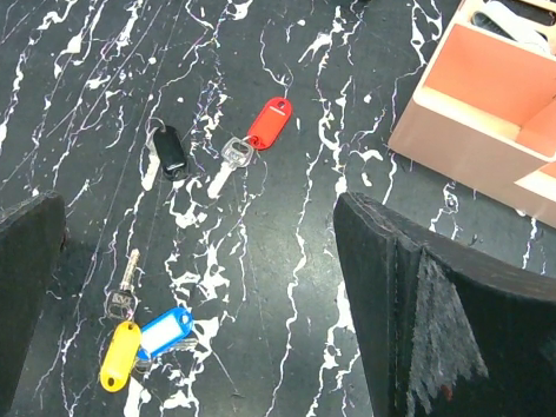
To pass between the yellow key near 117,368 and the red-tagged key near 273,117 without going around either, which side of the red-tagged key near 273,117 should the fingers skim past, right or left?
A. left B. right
A. left
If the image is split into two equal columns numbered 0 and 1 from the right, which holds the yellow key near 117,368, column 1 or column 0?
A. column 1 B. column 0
A. column 1
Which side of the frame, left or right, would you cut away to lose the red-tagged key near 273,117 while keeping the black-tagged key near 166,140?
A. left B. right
B. right
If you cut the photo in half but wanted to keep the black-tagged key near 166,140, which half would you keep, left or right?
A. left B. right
A. left
